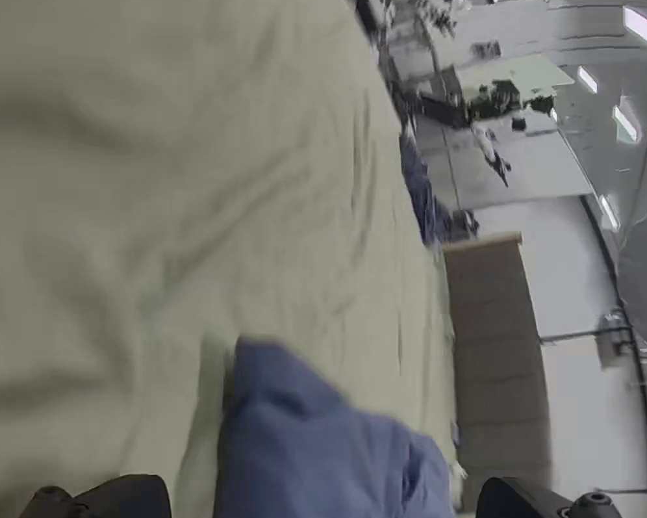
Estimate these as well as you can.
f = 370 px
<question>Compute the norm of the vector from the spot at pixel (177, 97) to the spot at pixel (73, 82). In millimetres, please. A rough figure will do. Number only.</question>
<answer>59</answer>
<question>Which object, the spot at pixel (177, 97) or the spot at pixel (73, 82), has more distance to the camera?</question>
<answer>spot at pixel (177, 97)</answer>
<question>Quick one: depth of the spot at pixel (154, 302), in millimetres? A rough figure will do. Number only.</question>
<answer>127</answer>
